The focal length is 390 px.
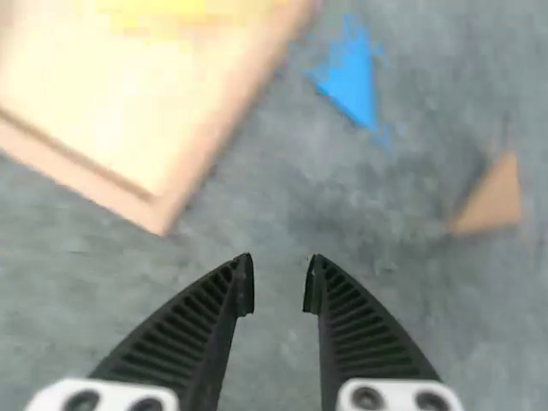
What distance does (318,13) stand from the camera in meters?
0.17

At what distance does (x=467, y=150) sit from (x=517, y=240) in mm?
53

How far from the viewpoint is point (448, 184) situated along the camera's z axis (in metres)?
0.18

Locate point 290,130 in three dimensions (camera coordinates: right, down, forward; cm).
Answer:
(0.9, -3.1, 17.3)

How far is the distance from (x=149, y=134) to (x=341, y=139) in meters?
0.08

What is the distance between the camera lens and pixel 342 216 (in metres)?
0.18

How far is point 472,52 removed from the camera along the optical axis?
0.18 metres

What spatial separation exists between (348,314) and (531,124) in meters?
0.15

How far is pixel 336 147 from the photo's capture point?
0.18 metres

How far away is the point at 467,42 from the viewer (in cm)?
18.1

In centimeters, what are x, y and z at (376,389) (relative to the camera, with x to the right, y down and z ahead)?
(2.0, 3.5, 7.3)

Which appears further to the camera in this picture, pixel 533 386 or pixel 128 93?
pixel 533 386

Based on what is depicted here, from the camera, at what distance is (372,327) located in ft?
0.31

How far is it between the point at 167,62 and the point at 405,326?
161 millimetres

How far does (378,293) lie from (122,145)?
132 millimetres

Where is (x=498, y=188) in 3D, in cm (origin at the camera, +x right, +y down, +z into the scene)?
(10.4, -0.6, 17.9)

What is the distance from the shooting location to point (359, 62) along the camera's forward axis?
0.569 ft

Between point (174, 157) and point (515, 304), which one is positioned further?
point (515, 304)

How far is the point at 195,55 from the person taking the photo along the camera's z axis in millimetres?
163

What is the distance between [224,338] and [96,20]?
0.13 metres
